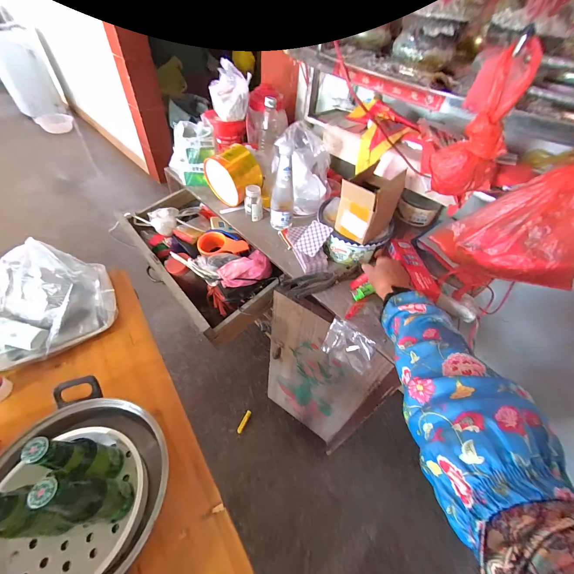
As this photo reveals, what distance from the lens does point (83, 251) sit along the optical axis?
1.631 meters

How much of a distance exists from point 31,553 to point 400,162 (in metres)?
0.958

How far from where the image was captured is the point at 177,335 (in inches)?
57.00

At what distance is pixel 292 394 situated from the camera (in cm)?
97.0

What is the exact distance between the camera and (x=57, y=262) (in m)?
0.567

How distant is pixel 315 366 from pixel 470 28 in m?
0.771

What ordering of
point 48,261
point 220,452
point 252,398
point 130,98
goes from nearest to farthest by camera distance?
point 48,261, point 220,452, point 252,398, point 130,98

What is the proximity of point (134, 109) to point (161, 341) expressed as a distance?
188.3cm

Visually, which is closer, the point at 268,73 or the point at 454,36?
the point at 454,36

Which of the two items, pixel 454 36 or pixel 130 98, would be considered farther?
pixel 130 98

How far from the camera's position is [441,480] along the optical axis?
0.768 ft

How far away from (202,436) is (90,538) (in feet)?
2.606

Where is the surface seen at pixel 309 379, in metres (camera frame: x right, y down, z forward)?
(0.071, 0.284, 0.809)

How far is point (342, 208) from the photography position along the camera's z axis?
0.571m

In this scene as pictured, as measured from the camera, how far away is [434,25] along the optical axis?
15.80 inches

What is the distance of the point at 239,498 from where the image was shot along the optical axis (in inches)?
40.51

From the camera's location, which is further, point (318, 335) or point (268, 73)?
point (268, 73)

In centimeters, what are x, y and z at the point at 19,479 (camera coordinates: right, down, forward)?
(-40.8, 29.5, 40.1)

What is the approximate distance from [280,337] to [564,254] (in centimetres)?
59.2

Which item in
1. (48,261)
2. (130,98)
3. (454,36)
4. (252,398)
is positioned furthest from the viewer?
(130,98)

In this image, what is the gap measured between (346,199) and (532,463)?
1.563 feet

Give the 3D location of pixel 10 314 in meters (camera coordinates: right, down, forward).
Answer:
(-0.626, 0.062, 0.594)

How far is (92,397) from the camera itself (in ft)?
1.540
